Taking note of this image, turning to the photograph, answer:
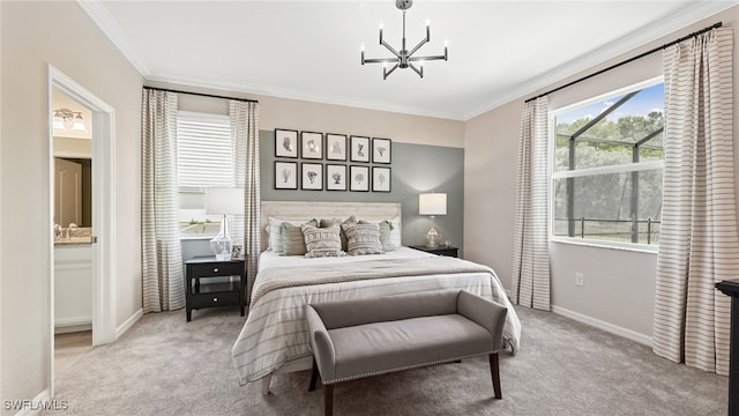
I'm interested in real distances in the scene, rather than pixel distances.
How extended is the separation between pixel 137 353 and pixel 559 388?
3297mm

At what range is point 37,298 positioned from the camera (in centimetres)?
188

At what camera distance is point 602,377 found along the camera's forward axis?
7.57ft

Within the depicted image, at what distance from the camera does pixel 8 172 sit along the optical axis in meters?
1.67

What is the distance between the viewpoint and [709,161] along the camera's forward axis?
7.90ft

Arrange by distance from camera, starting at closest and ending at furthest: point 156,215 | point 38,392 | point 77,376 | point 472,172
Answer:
point 38,392
point 77,376
point 156,215
point 472,172

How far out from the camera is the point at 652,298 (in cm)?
284

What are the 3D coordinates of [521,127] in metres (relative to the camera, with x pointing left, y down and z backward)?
(-1.99, -1.05, -4.12)

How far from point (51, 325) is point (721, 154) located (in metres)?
4.80

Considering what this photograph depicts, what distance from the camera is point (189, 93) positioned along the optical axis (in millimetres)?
3877

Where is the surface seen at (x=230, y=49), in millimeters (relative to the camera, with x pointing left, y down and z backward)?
(1396, -1593, -3156)

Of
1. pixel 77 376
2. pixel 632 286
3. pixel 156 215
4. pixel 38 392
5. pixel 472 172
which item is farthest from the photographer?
pixel 472 172

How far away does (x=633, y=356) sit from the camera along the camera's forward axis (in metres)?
2.63

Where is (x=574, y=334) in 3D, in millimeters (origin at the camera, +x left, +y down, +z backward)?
(-2013, 1242, -3090)

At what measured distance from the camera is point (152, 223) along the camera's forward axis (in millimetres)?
3621

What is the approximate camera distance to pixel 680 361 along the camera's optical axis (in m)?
2.51

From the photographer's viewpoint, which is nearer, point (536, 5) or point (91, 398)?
point (91, 398)

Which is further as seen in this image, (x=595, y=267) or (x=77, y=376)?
(x=595, y=267)

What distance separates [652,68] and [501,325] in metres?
2.77

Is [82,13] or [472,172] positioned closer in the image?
[82,13]

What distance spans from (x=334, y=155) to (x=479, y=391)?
11.0ft

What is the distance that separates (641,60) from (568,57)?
619 millimetres

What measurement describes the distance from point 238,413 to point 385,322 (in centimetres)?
105
